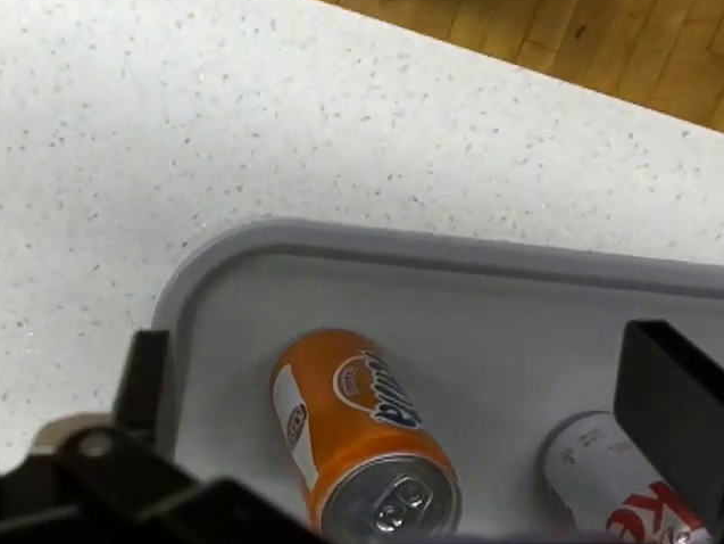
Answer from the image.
What's the distance to the surface at column 98, row 171 from the camera position in millimetres? Reply in plain English.
Depth: 338 millimetres.
From the camera, how far is the surface at column 491, row 320 in millimetres? Reply in plain English.
Its depth is about 415 millimetres.
What depth would a depth sensor at the camera report for the surface at column 491, row 256 in millimetres? Reply in plain English.
I'd say 385 millimetres.
Along the viewing direction, how far away is the surface at column 422, row 277 in millimetres? Reply in plain English.
Looks like 396 millimetres.
So how far away from us is the surface at column 397, row 324 in this picture in millimetres? Reply in plain English.
402 millimetres, roughly.
